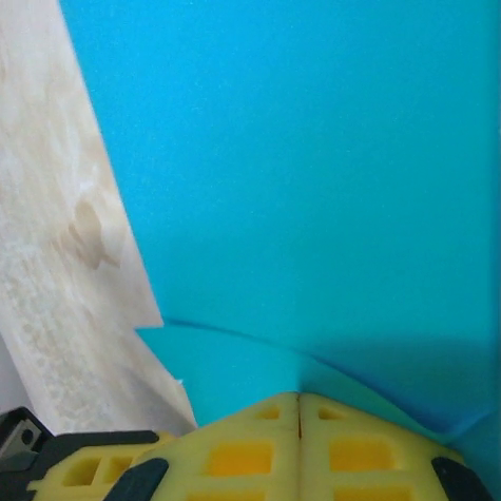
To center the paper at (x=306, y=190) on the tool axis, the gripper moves 0.001 m right and 0.052 m up.
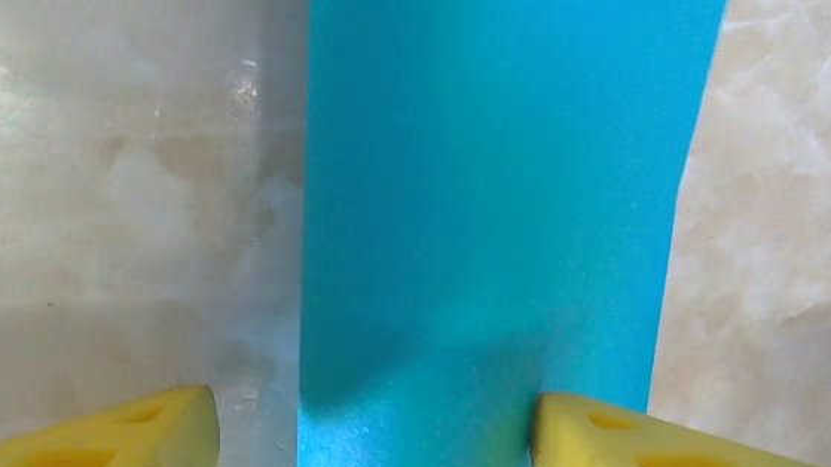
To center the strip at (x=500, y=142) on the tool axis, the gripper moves 0.021 m right and 0.039 m up.
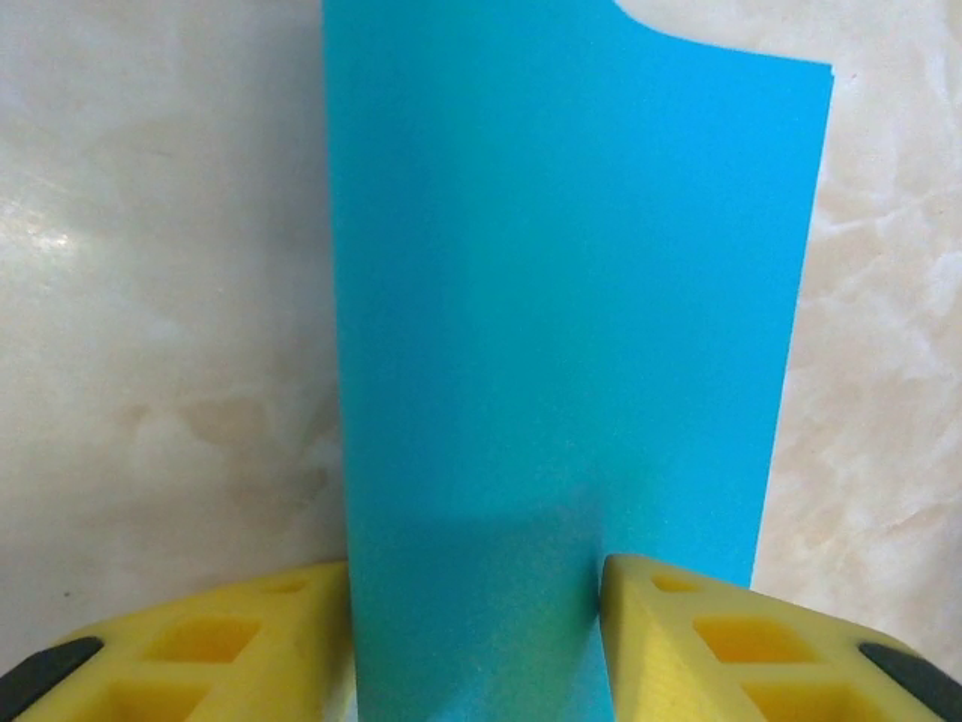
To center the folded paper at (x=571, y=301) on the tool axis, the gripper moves 0.014 m right and 0.042 m up.
